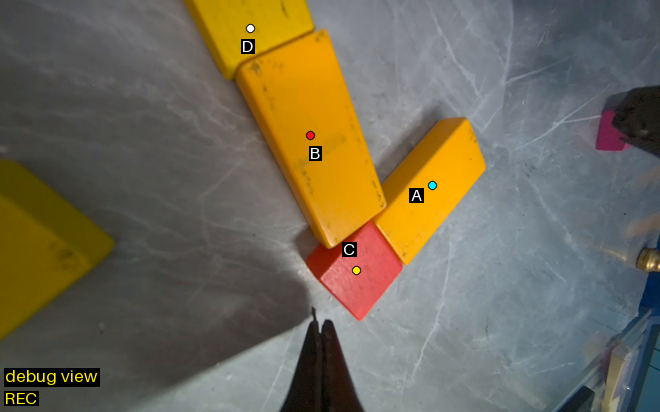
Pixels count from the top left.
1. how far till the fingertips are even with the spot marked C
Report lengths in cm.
1.0
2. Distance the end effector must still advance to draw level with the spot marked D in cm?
1.4
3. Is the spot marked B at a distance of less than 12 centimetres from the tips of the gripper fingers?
Yes.
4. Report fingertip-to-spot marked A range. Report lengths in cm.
7.6
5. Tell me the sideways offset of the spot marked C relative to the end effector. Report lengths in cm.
1.4 to the right
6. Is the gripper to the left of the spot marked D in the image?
No.
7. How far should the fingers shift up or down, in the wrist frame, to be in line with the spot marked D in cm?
9.9 up
